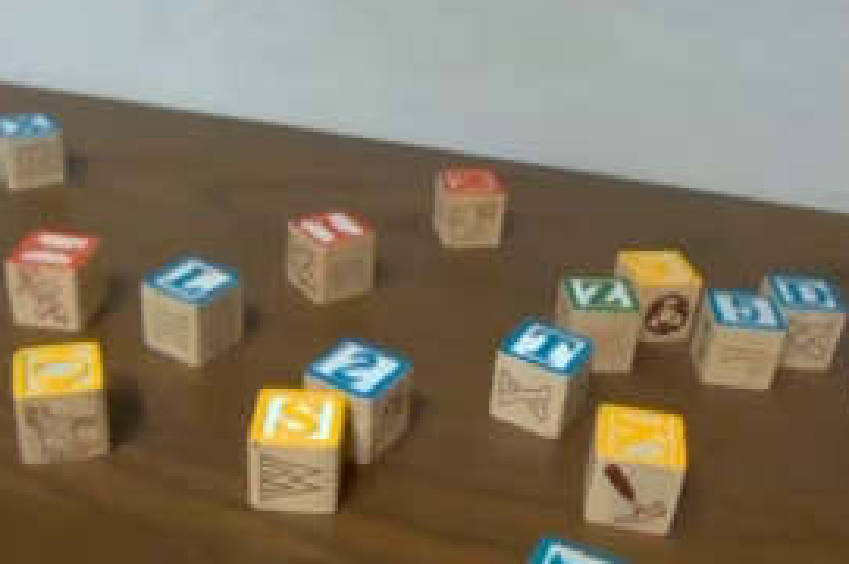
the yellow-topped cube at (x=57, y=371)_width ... 0.029m
